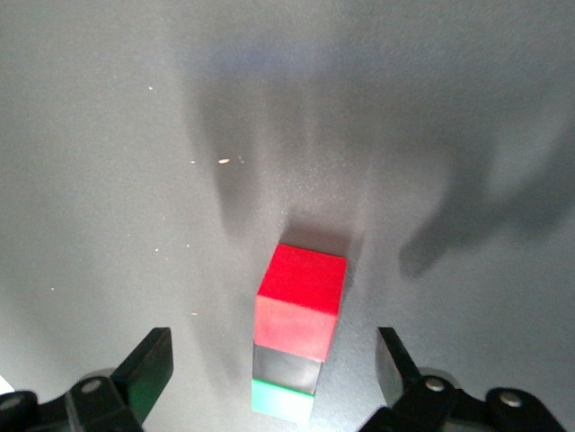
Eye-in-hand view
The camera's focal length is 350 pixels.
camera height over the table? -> about 0.125 m
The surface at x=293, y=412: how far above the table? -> about 0.034 m
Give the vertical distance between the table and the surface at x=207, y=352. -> about 0.000 m
